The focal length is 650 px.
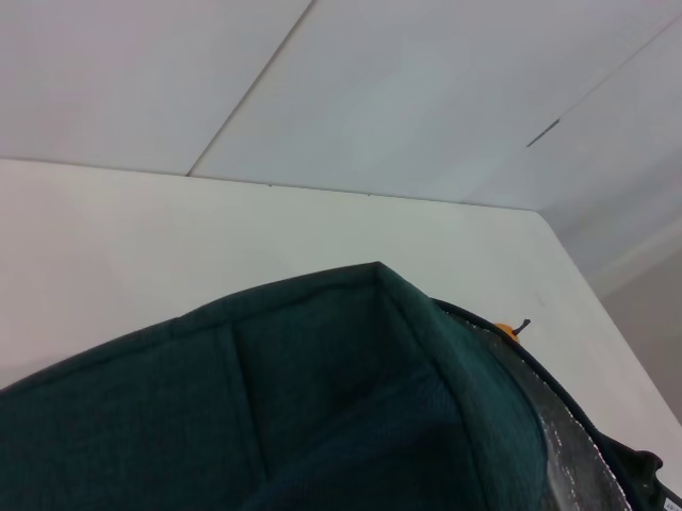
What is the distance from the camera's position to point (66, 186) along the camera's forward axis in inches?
16.95

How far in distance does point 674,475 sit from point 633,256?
692 mm

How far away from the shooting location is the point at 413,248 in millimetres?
668

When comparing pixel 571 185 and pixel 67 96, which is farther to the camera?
pixel 571 185

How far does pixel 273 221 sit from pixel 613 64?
362 mm

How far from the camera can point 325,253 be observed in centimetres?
56.8

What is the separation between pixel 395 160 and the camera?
62.5 cm

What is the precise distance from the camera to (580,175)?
0.859m

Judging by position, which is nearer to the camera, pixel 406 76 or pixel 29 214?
pixel 29 214

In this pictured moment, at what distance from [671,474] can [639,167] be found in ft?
1.353

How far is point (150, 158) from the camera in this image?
0.471 metres

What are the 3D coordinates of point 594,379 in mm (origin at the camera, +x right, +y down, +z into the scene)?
(300, 141, 758)

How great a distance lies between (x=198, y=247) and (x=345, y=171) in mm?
187

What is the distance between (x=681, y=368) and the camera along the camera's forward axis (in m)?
1.482

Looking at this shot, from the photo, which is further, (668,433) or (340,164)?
(668,433)

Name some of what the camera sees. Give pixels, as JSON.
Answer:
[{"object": "blue bag", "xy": [321, 416]}]

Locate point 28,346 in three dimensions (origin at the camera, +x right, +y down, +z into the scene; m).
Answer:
(-0.166, 0.048, 0.354)

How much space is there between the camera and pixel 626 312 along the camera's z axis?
1.549 metres
